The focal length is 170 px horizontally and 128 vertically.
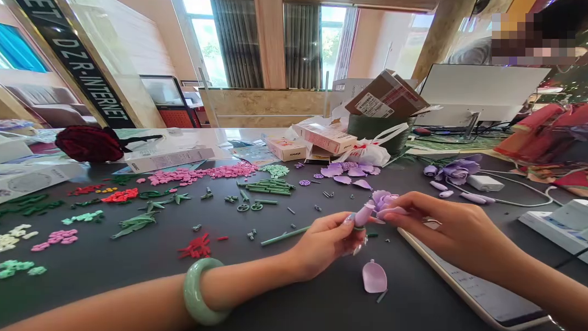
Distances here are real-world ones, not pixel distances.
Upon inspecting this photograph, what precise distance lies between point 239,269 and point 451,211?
21.9 centimetres

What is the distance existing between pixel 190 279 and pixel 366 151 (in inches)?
22.13

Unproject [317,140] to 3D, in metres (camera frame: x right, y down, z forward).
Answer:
(0.081, -0.108, 0.573)

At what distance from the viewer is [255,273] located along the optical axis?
0.169 metres

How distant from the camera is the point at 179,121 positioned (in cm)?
370.2

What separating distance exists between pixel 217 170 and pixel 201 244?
306 millimetres

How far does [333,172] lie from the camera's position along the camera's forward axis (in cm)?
49.0

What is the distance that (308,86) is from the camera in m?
2.475

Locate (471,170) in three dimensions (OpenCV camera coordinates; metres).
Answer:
(0.477, 0.018, 0.431)

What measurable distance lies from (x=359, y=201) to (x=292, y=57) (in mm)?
2693

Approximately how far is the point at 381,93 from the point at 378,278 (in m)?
0.674

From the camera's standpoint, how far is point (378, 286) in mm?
184

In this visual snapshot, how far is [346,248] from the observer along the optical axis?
221 millimetres

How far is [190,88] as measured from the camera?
4.211 m

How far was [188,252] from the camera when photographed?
0.825 ft

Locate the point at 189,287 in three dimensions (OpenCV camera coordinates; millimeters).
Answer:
(-93, 146, 149)

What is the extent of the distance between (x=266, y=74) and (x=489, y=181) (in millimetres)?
2589

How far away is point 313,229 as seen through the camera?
20.9 centimetres

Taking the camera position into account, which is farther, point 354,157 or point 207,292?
point 354,157
